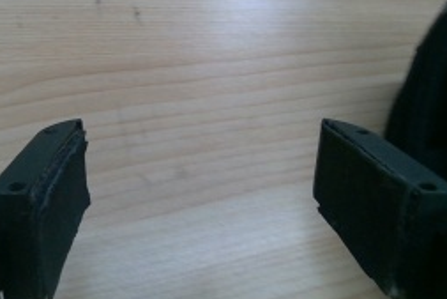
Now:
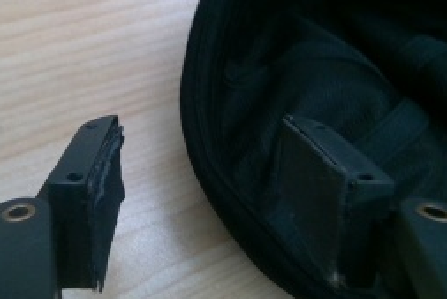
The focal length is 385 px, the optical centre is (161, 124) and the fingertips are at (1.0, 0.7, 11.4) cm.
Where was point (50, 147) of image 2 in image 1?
[233, 201]
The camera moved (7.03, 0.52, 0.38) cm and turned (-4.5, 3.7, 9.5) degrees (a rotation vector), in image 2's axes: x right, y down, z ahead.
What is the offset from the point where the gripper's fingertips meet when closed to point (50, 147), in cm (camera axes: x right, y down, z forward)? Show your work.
Same point in image 1: (233, 201)
Lens distortion: small
Without the rotation = (233, 201) rotated by (4.5, -3.7, -9.5) degrees = (216, 159)
Disparity in x = 216 - 50 = 166 px
Pixels from centre = 216 - 161 = 55 px
Depth = (focal length * move right - pixels from centre * move ahead) / disparity = (385 * 7.03 - 55 * 0.38) / 166 = (2706.55 - 20.9) / 166 = 2685.65 / 166 = 16.2 cm
Right of the camera = (x - centre x) * depth / focal length = (50 - 161) * 16.2 / 385 = -4.7 cm
Down from the camera = (y - centre y) * depth / focal length = (147 - 124) * 16.2 / 385 = 1.0 cm
From the fingertips = (right, down, depth) - fingertips = (-4.7, 1.0, 16.2) - (1.0, 0.7, 11.4) = (-5.7, 0.3, 4.8) cm
Would closing now pinch that exact spot? no
